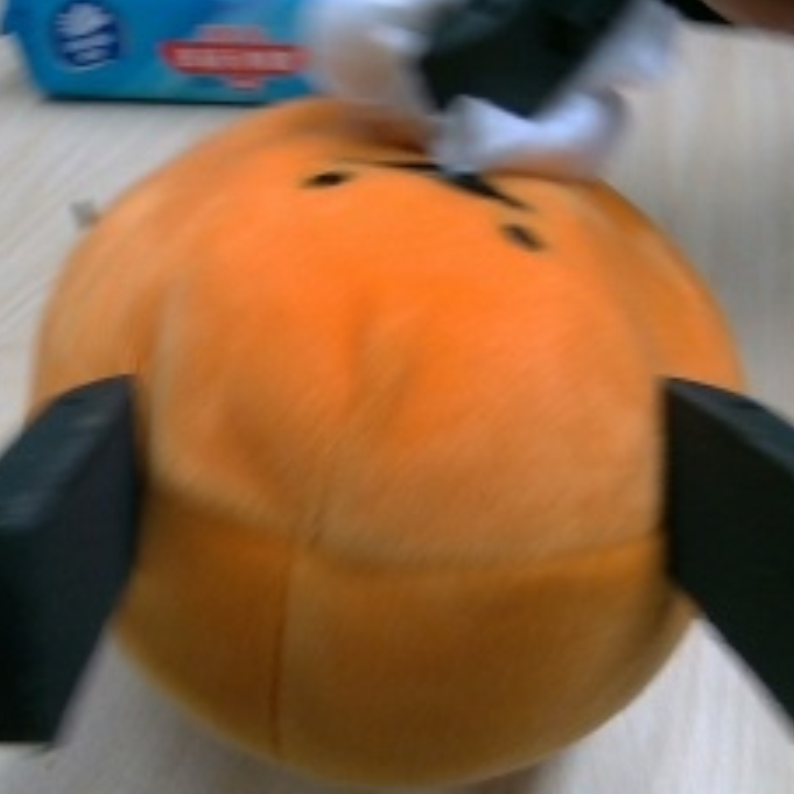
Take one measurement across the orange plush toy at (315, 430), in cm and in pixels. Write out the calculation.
Real size ≈ 8.1 cm
Endpoints: (39, 335), (657, 548)
Apparent size = √((657 − 39)² + (548 − 335)²) = 654 px
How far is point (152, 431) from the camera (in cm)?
8.3
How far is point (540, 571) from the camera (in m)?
0.076
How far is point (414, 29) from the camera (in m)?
0.105
